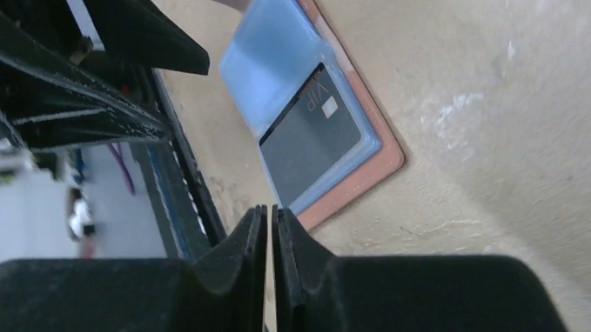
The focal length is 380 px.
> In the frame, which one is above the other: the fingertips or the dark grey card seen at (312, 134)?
The dark grey card seen at (312, 134).
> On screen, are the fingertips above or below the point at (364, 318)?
Above.
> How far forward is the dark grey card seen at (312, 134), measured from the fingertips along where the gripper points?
81 mm.
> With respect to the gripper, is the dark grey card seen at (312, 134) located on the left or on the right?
Right.
